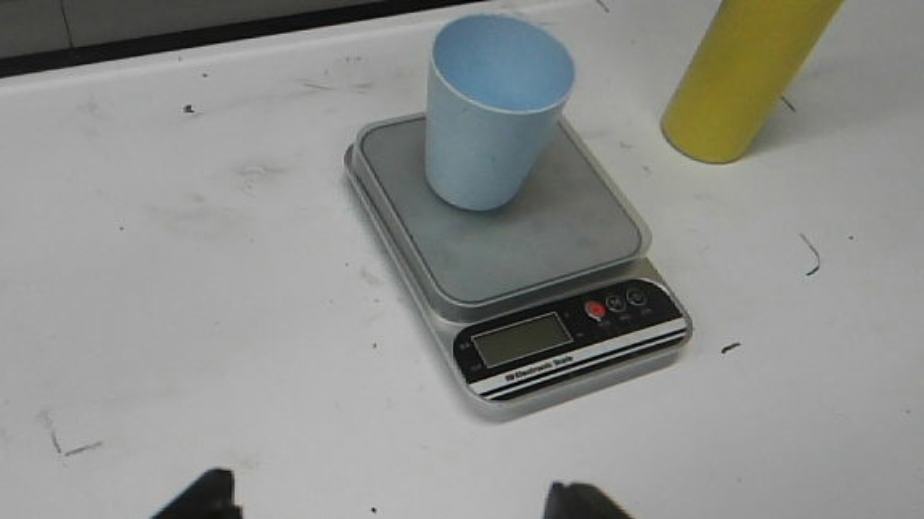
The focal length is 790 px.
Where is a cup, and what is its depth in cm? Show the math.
Pixel: (500, 79)
Endpoints: (427, 87), (549, 138)
Span in the image = sqrt((549 - 427)^2 + (138 - 87)^2) = 132 px
Actual span ≈ 6.8 cm
Depth = focal length * actual span / span in the image = 790 * 6.8 / 132 = 40.7 cm
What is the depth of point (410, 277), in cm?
44.3
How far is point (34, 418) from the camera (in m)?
0.388
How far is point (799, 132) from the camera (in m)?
0.599
